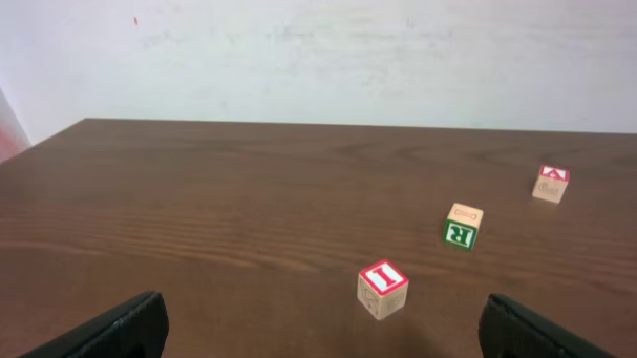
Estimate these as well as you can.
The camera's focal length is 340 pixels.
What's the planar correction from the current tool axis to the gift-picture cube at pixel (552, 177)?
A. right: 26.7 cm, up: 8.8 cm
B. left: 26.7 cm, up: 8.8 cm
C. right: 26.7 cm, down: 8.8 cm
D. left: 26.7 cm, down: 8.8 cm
C. right: 26.7 cm, down: 8.8 cm
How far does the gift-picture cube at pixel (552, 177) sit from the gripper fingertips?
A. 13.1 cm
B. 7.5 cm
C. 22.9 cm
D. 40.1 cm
D. 40.1 cm
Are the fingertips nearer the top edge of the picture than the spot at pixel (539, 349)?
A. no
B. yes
B. yes
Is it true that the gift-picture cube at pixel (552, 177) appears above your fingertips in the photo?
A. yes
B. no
A. yes
